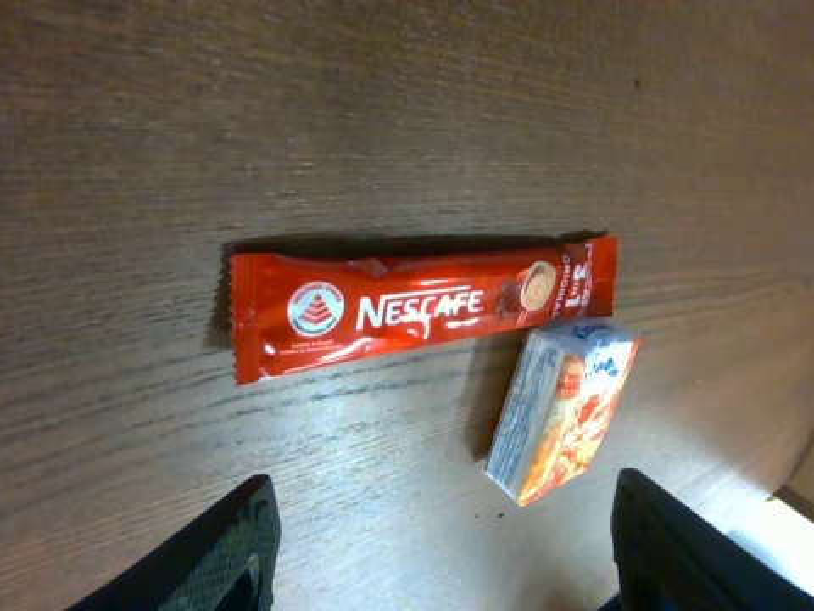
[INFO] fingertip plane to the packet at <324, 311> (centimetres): 5.9
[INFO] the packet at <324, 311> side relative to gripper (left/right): left
